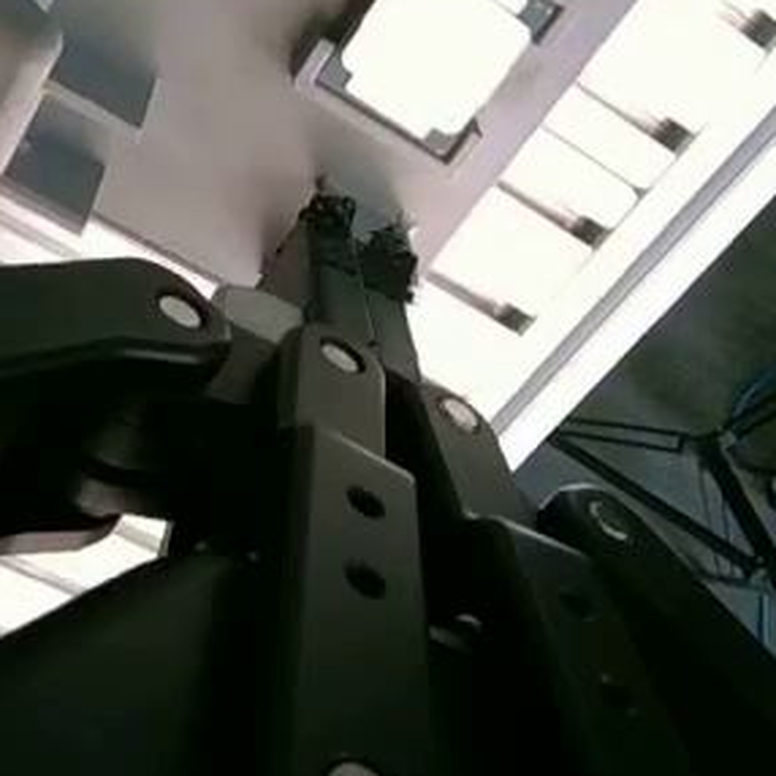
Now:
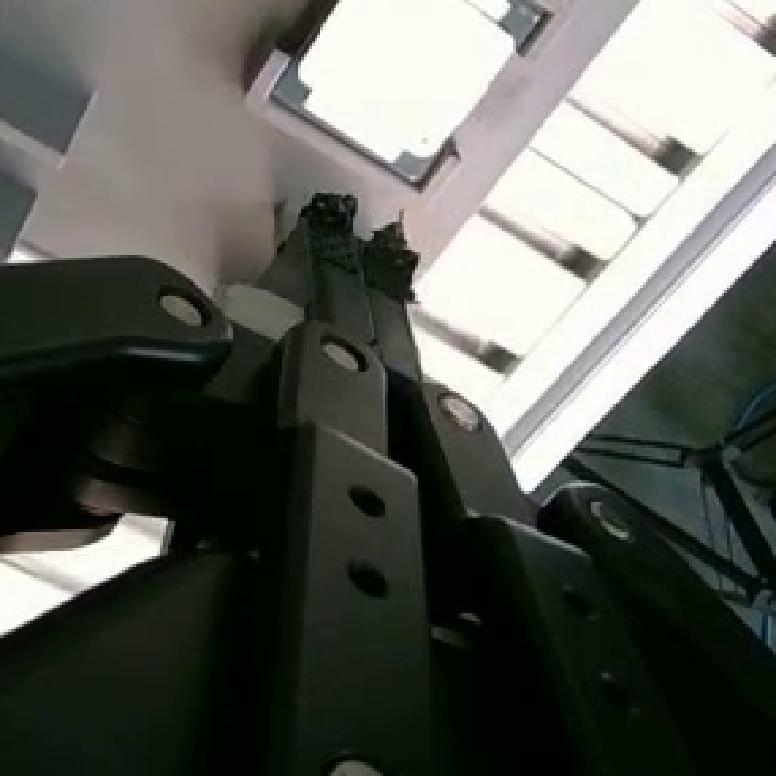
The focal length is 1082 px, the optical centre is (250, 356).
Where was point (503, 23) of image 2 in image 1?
[521, 16]
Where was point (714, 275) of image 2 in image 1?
[707, 242]
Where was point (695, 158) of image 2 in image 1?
[690, 137]
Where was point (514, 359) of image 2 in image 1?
[527, 319]
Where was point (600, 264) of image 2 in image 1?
[604, 233]
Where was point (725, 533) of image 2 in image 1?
[722, 515]
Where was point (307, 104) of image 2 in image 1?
[349, 87]
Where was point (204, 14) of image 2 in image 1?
[259, 8]
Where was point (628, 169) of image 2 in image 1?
[630, 147]
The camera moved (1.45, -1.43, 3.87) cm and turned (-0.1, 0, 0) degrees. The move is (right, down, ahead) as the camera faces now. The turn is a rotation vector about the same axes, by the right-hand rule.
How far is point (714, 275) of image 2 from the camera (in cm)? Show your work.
In image 1: (707, 242)
Lens distortion: small
Without the rotation = (707, 242) rotated by (0.1, 0, 0) degrees = (707, 240)
Disparity in y = 240 - 275 = -35 px
Pixels from centre = 240 - 356 = -116 px
Depth = (focal length × move down - pixels from centre × move ahead) / disparity = (1082 × (-1.43) - (-116) × 3.87) / (-35) = (-1547.26 - (-448.92)) / (-35) = -1098.34 / (-35) = 31.4 cm
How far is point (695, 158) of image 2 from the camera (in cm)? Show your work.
In image 1: (690, 137)
Lens distortion: small
Without the rotation = (690, 137) rotated by (0.1, 0, 0) degrees = (690, 135)
Disparity in y = 135 - 158 = -23 px
Pixels from centre = 135 - 356 = -221 px
Depth = (focal length × move down - pixels from centre × move ahead) / disparity = (1082 × (-1.43) - (-221) × 3.87) / (-23) = (-1547.26 - (-855.27)) / (-23) = -691.99 / (-23) = 30.1 cm
